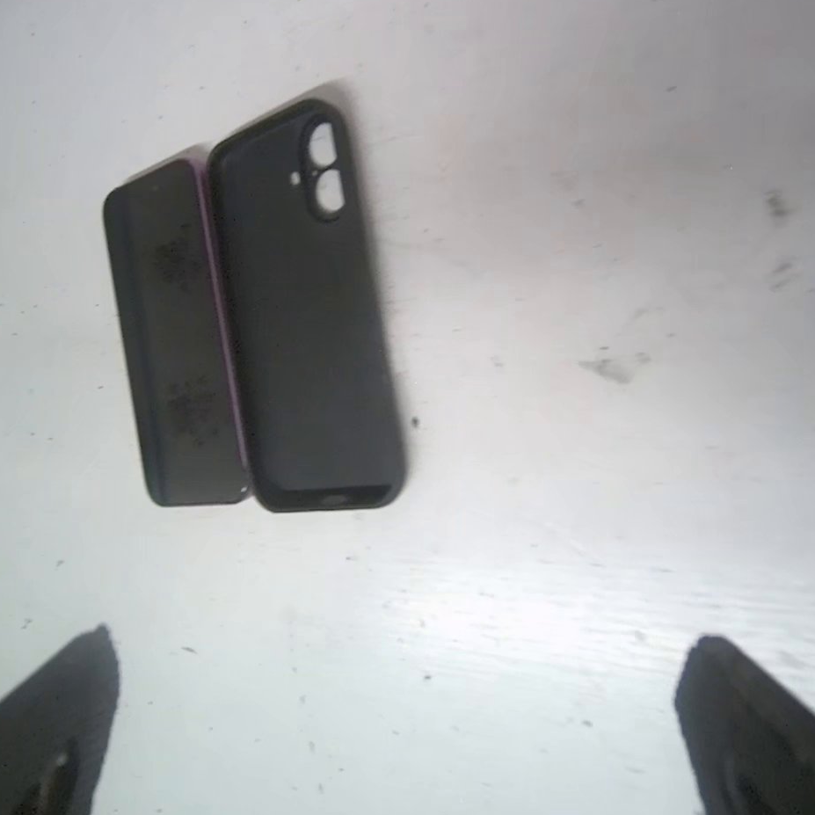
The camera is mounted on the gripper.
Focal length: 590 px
Q: How far is the black phone case at (314, 382) from where the picture was taken?
(1) 24.0 centimetres
(2) 13.1 centimetres
A: 1
Q: Need to know how long the black phone case at (314, 382) is before moving on.
(1) 8.8 centimetres
(2) 15.2 centimetres
(3) 5.1 centimetres
(4) 3.0 centimetres
A: 2
